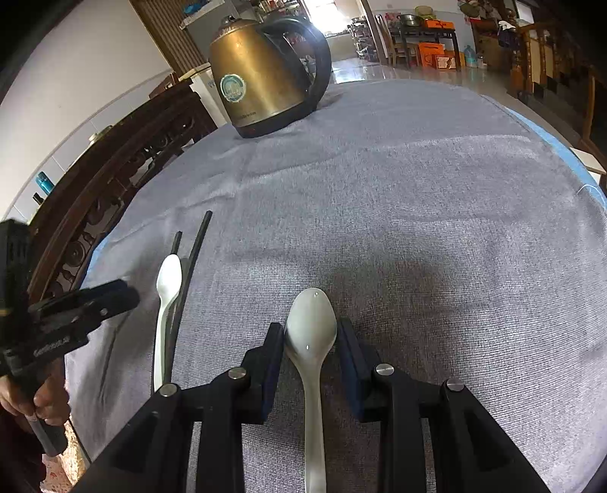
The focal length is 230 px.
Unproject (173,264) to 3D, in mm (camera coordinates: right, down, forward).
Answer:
(-127, -3, 195)

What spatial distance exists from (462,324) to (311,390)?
8.5 cm

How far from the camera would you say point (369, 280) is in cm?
13.4

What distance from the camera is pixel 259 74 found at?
241 millimetres

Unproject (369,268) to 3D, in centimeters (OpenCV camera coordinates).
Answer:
(3.8, 0.1, 13.9)

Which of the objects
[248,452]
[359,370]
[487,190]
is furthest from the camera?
[487,190]

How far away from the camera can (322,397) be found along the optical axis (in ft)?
0.353

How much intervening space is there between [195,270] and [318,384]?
0.495ft

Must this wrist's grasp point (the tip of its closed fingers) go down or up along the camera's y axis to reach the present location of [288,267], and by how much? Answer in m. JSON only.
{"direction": "up", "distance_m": 0.037}

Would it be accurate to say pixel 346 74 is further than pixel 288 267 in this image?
Yes

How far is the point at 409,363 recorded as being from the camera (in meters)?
0.102

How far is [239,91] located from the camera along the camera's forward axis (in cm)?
26.0

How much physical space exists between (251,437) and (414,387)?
0.316 feet

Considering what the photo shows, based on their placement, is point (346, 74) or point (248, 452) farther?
point (346, 74)

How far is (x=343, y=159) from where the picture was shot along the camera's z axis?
0.210 meters

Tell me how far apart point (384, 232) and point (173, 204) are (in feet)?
1.000

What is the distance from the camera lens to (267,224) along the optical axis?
0.633 ft

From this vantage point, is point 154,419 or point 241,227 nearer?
point 154,419

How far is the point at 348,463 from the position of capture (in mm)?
83

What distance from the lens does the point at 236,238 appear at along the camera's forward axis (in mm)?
198

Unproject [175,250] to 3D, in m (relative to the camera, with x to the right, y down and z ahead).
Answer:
(-0.146, -0.019, 0.227)

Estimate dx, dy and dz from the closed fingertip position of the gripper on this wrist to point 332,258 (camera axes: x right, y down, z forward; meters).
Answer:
(0.015, -0.043, 0.023)

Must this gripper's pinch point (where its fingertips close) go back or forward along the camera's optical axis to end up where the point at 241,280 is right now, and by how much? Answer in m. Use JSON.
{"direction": "forward", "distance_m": 0.039}

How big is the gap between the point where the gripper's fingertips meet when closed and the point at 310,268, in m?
0.044

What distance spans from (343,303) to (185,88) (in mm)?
911

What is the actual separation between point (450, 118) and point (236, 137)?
358mm

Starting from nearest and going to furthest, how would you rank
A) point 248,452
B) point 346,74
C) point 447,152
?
1. point 248,452
2. point 447,152
3. point 346,74
